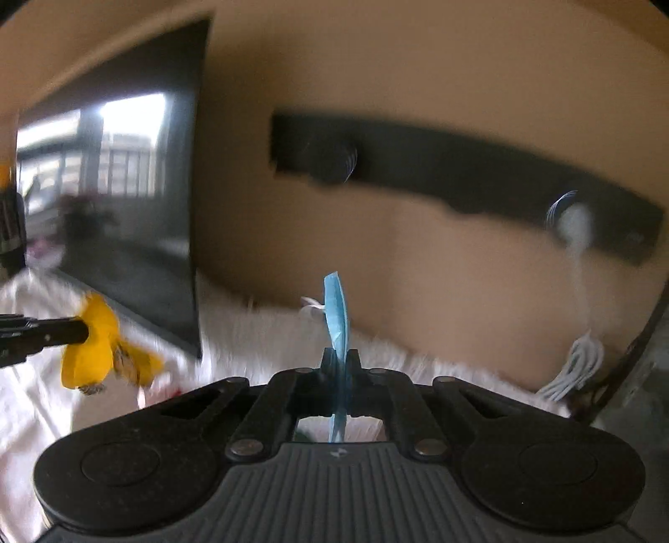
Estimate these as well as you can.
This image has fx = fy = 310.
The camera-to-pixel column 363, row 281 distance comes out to 16.0 in.
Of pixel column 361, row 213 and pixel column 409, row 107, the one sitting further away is pixel column 361, row 213.
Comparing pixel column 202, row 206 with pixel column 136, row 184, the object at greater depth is pixel column 202, row 206.
